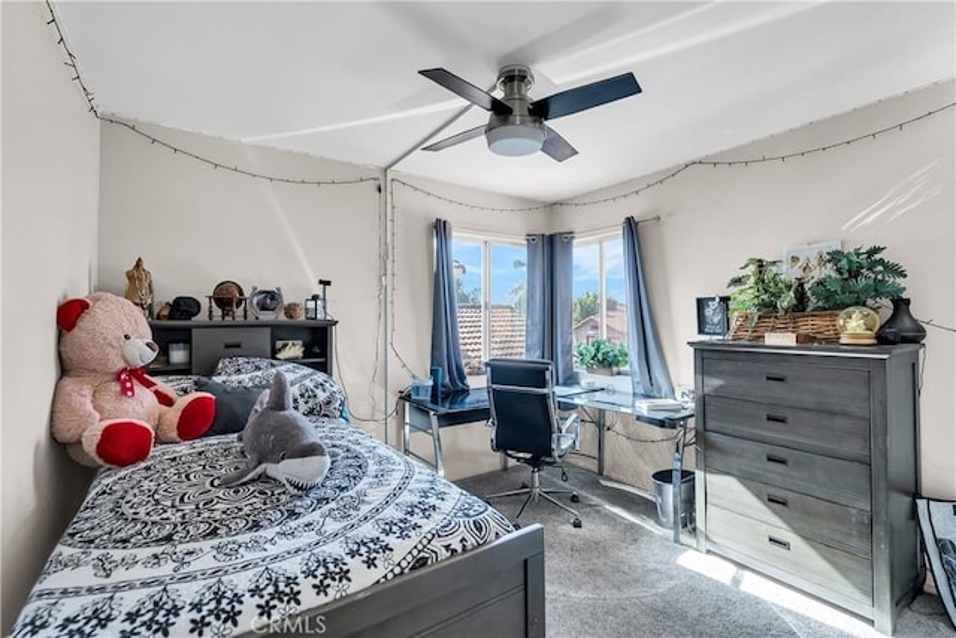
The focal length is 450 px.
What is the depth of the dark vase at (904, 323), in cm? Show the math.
Edges: (877, 332), (926, 332)
Real span ≈ 24.0 cm
Span in the image = 926 − 877 = 49 px
Depth = focal length × real span / span in the image = 450 × 24.0 / 49 = 220.4 cm
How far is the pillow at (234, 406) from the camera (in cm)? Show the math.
Edges: (195, 388), (265, 388)
Real span ≈ 34.6 cm
Span in the image = 265 − 195 = 70 px
Depth = focal length × real span / span in the image = 450 × 34.6 / 70 = 222.4 cm
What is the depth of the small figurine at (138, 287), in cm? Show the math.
Edges: (138, 257), (151, 318)
Real span ≈ 33.0 cm
Span in the image = √((151 − 138)² + (318 − 257)²) = 62 px
Depth = focal length × real span / span in the image = 450 × 33.0 / 62 = 239.5 cm
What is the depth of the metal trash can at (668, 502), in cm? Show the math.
Edges: (670, 468), (670, 529)
Real span ≈ 38.2 cm
Span in the image = 529 − 468 = 61 px
Depth = focal length × real span / span in the image = 450 × 38.2 / 61 = 281.8 cm
